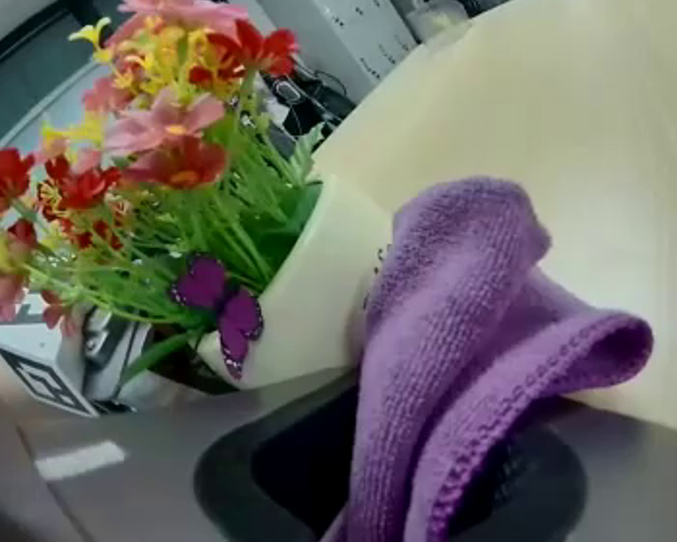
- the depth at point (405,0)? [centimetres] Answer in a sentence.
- In this image, the depth of point (405,0) is roughly 203.4 cm.
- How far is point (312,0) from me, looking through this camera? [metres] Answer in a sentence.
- Point (312,0) is at a depth of 1.402 m.
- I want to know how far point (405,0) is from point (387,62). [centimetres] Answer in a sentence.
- Point (405,0) and point (387,62) sit about 108.4 cm from each other.
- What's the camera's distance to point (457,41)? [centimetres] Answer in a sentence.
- Relative to the camera, point (457,41) sits at a depth of 50.8 cm.
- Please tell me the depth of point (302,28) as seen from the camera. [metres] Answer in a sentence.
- The distance from the camera to point (302,28) is 1.610 m.
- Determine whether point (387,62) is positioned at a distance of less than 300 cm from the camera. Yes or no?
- yes
